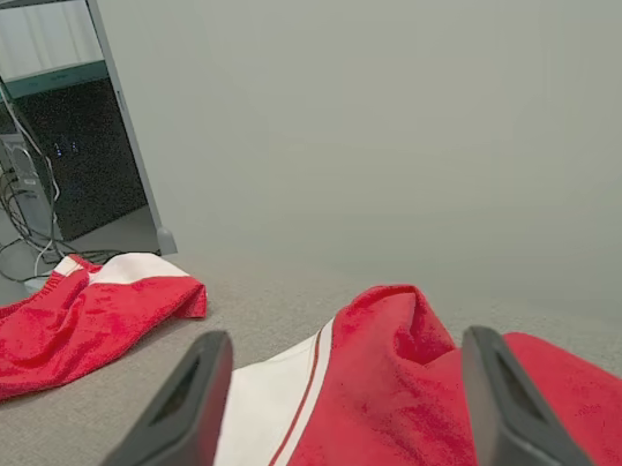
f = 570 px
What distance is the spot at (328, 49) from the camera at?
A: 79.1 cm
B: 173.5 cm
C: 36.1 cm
A
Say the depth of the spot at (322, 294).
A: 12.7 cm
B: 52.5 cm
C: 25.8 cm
B
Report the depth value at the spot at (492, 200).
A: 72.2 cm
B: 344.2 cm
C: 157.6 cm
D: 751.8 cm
A
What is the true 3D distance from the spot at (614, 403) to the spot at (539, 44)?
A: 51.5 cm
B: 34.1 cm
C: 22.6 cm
A
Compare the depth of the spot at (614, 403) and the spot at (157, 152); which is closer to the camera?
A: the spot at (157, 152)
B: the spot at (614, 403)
B
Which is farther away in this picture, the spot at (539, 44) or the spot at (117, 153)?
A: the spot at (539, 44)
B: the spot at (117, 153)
B
